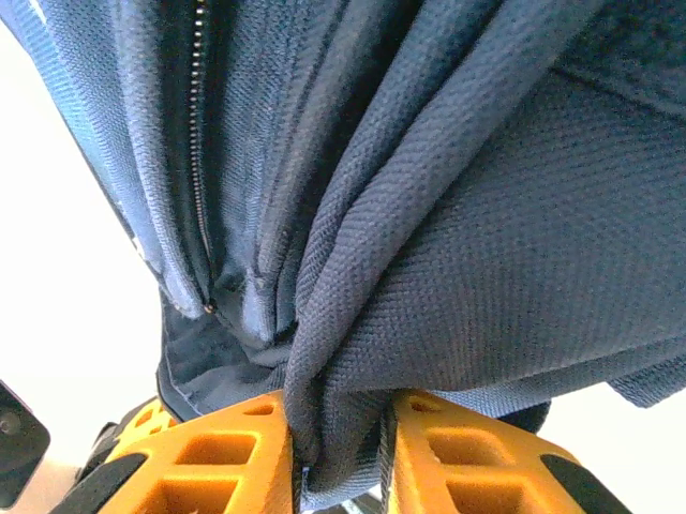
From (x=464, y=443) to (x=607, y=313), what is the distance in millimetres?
32

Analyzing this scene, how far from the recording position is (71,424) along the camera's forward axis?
22.48 inches

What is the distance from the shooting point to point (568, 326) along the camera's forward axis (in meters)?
0.07

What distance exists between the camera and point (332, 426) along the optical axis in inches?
2.91

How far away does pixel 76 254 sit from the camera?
23.32 inches

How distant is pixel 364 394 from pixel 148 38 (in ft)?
0.23

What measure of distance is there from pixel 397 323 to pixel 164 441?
0.04m

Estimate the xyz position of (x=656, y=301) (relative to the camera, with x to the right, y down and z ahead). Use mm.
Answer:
(47, 7, 62)

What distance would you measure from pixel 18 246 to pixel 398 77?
671 millimetres

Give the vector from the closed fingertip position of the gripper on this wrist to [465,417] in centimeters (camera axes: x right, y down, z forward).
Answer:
(2.1, -0.7, -1.9)

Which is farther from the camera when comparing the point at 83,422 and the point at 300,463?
the point at 83,422

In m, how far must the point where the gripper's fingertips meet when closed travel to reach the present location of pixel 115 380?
0.63

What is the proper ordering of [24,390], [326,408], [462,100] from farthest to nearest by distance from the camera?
[24,390], [326,408], [462,100]

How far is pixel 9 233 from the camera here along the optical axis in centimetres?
55.1

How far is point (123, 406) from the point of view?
23.96 inches

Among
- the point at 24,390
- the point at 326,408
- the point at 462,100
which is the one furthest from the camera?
the point at 24,390

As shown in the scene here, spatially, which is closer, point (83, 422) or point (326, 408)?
point (326, 408)

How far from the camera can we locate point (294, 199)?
7.5cm

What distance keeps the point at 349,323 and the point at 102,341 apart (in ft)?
2.13

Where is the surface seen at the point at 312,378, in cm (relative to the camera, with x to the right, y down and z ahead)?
(-0.5, 2.0, 6.8)

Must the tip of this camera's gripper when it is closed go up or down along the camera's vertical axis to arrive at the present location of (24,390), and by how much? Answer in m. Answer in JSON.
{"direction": "down", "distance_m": 0.141}

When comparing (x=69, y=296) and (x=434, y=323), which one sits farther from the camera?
(x=69, y=296)

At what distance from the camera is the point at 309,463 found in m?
0.08

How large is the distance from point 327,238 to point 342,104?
0.066 feet

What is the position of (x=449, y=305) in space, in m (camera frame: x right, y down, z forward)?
(0.016, 0.008, 0.063)

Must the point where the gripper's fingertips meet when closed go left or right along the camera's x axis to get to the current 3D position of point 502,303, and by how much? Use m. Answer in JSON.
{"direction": "right", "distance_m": 0.023}

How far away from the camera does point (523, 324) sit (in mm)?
66
